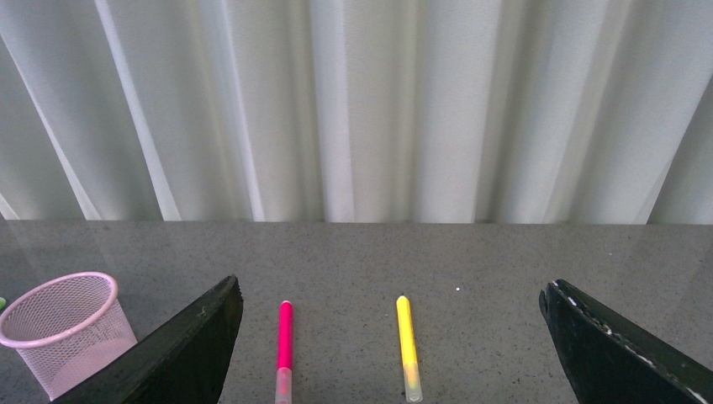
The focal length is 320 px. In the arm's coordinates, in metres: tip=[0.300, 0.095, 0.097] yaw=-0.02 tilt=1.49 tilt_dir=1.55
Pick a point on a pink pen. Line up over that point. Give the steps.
Pink pen: at (286, 319)
Spot straight below the gripper: below the image
Error right in the image ≈ -0.102 m
Error up in the image ≈ 0.170 m
Image right, in the arm's axes = (cos(yaw), sin(yaw)) = (cos(-0.02), sin(-0.02)) = (1.000, -0.020)
Image up, in the arm's axes = (-sin(yaw), cos(yaw)) = (0.020, 1.000)
Move = error right · image right + error up · image up = -0.102 · (1.000, -0.020) + 0.170 · (0.020, 1.000) = (-0.099, 0.172) m
Goal = tip + move = (0.300, 0.095) + (-0.099, 0.172) = (0.201, 0.267) m
Length of the move = √((-0.099)² + 0.172²) = 0.198 m
Lined up to begin with (within 0.02 m)? 0.198 ≥ 0.02, so no
